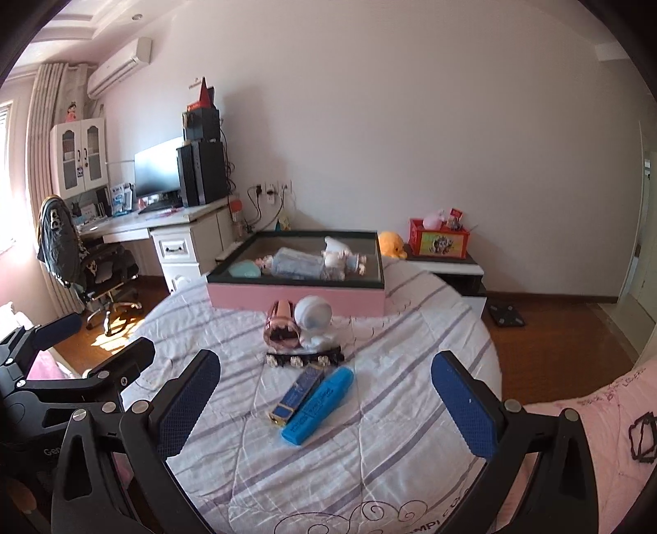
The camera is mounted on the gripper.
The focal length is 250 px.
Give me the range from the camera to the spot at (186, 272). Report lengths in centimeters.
about 123.6 cm
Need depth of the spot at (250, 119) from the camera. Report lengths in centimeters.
about 131.4 cm
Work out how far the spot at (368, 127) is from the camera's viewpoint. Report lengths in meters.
about 1.265 m
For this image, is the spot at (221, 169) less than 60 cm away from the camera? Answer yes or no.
no
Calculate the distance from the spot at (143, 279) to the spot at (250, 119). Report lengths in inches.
about 72.0 in
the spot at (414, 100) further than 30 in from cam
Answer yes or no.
yes
